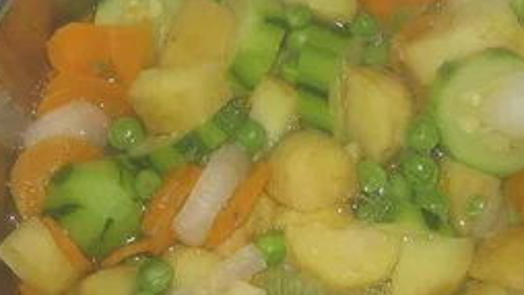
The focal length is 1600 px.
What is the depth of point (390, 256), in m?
0.533
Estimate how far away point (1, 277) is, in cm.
55.4
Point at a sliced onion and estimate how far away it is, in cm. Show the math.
Location: (211, 192)
Endpoints: (182, 242), (240, 147)
Size in pixels = sqrt((240 - 182)^2 + (242 - 147)^2) = 111 px
Actual size: about 3.8 cm
Distance from the camera = focal length * actual size / size in pixels = 1600 * 3.8 / 111 = 54.8 cm
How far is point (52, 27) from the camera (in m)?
0.563
